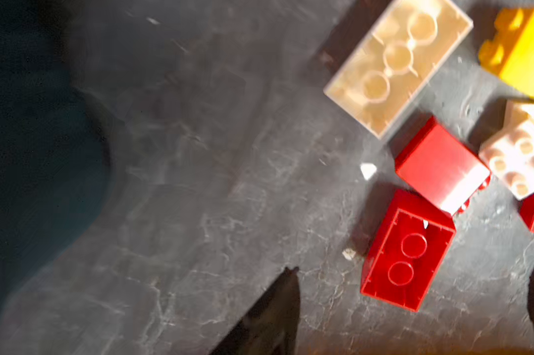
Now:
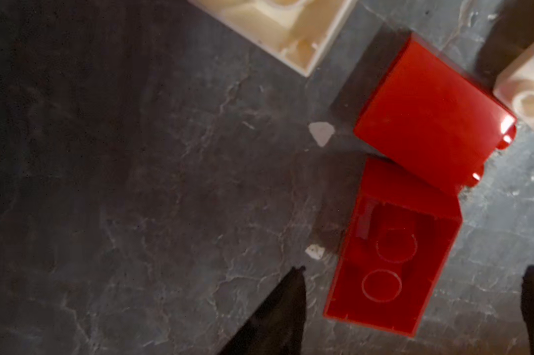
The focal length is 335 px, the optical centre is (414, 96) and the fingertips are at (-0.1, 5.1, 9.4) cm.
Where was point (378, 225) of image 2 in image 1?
[404, 230]
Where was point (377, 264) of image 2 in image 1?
[400, 257]
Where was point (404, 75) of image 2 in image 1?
[428, 140]
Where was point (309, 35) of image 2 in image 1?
[382, 115]
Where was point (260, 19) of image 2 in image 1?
[359, 104]
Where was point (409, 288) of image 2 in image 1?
[418, 276]
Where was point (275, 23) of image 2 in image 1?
[365, 108]
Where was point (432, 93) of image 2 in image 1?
[443, 152]
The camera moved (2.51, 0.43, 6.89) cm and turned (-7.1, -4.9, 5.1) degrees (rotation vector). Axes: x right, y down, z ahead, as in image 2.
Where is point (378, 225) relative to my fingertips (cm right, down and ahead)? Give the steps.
Match in image 1: (404, 230)
Lens distortion: small
With the camera's turn undone = (404, 230) rotated by (7.1, 4.9, -5.1) degrees = (442, 183)
Shift in x = 442 - 378 = 64 px
Pixels from centre = 442 - 414 = 28 px
Depth = (focal length * move right - pixels from centre * move ahead) / shift = (335 * 2.51 - 28 * 6.89) / 64 = (840.85 - 192.92) / 64 = 647.93 / 64 = 10.1 cm
Right of the camera ≈ -1.1 cm
Down from the camera ≈ 3.7 cm
From the fingertips = (right, down, depth) - fingertips = (-1.1, 3.7, 10.1) - (-0.1, 5.1, 9.4) = (-1.0, -1.4, 0.7) cm
Between the fingers? maybe
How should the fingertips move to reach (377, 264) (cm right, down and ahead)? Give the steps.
Match in image 1: (400, 257)
Lens distortion: small
With the camera's turn undone = (400, 257) rotated by (7.1, 4.9, -5.1) degrees = (441, 208)
Shift in x = 441 - 377 = 64 px
Pixels from centre = 441 - 414 = 27 px
Depth = (focal length * move right - pixels from centre * move ahead) / shift = (335 * 2.51 - 27 * 6.89) / 64 = (840.85 - 186.03) / 64 = 654.82 / 64 = 10.2 cm
Right of the camera ≈ -1.1 cm
Down from the camera ≈ 4.8 cm
From the fingertips = (right, down, depth) - fingertips = (-1.1, 4.8, 10.2) - (-0.1, 5.1, 9.4) = (-1.0, -0.3, 0.8) cm
Between the fingers? maybe
